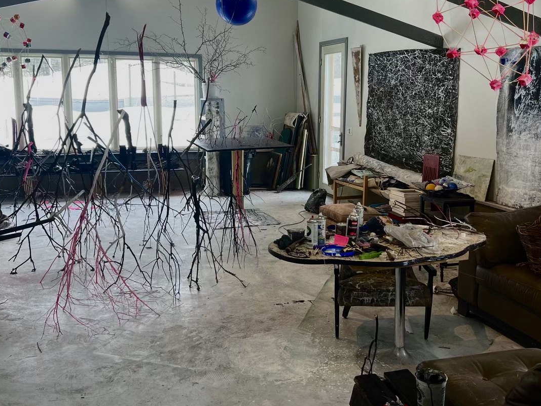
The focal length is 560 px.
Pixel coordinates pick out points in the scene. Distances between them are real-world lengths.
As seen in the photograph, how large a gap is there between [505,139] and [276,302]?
2.51 meters

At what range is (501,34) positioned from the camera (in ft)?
16.4

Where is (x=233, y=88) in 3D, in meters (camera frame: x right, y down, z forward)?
(-0.60, -1.88, 9.13)

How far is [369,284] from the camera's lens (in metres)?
3.67

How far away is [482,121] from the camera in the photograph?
5.31 m

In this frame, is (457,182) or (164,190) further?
(457,182)

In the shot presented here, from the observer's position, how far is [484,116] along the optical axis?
528cm

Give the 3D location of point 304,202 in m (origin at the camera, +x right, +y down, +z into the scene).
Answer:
(0.50, -0.01, 8.22)

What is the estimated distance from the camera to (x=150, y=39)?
28.3 ft

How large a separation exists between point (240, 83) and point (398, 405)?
7650 millimetres

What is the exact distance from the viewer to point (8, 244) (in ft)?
19.9

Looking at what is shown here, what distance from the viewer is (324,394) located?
3.07 meters

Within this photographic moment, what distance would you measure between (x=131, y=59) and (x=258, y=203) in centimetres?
313

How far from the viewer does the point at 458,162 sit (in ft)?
18.6

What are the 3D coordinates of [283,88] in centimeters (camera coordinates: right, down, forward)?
(22, -193, 936)

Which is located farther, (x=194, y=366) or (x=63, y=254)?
(x=63, y=254)

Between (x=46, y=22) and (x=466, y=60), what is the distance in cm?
610

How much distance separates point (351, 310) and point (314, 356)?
0.82 metres

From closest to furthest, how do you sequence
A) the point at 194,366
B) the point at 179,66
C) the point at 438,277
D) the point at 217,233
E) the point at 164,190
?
the point at 194,366 → the point at 164,190 → the point at 438,277 → the point at 217,233 → the point at 179,66

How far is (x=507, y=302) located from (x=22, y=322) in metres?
3.34

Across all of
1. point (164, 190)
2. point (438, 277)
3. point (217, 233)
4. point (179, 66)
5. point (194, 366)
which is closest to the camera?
point (194, 366)

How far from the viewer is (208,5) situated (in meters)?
8.77

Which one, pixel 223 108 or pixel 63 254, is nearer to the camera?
pixel 63 254
